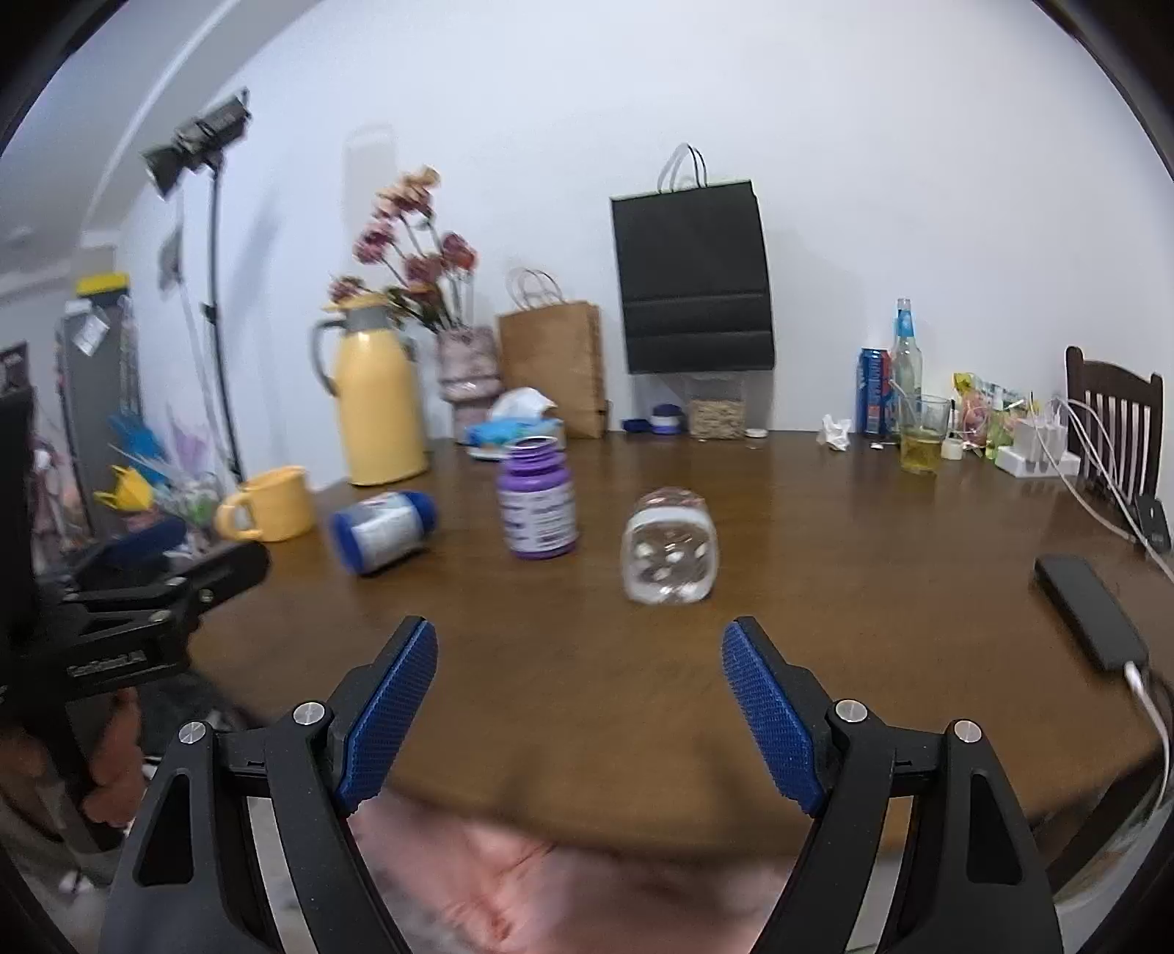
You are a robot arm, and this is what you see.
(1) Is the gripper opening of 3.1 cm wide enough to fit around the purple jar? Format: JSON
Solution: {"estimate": false}
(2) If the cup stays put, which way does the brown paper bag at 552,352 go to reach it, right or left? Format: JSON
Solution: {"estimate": "left"}
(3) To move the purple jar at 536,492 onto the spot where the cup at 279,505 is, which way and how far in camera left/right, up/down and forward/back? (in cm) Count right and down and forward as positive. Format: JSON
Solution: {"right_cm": -34, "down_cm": 1, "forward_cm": 10}
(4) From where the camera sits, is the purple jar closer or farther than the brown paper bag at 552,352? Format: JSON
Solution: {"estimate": "closer"}
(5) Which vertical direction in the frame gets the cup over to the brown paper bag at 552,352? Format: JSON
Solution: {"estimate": "up"}
